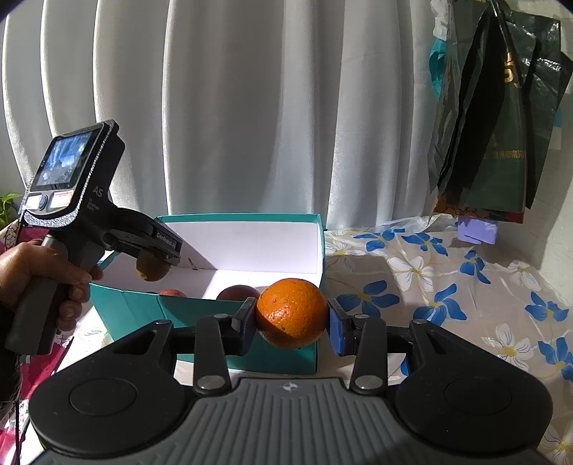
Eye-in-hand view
Tell me the distance from the camera to the spot at pixel (287, 267). In cm, please. Just the number.
44.8
Tell me the distance from the camera to the spot at pixel (257, 66). In cm, please. Just the number.
42.2
Range to the spot at pixel (255, 357), in cm? Just the number.
26.4
Depth check: which is nearer the camera, the spot at pixel (379, 94) or the spot at pixel (513, 199)?
spot at pixel (513, 199)
The spot at pixel (100, 223) closer than 30 cm to the lens?
yes
How far into the scene is the spot at pixel (160, 78), counting from the camera, in cm? Just the number.
40.0
Distance, the spot at pixel (513, 199) to the spot at pixel (379, 94), in cm? Just the number.
31.7
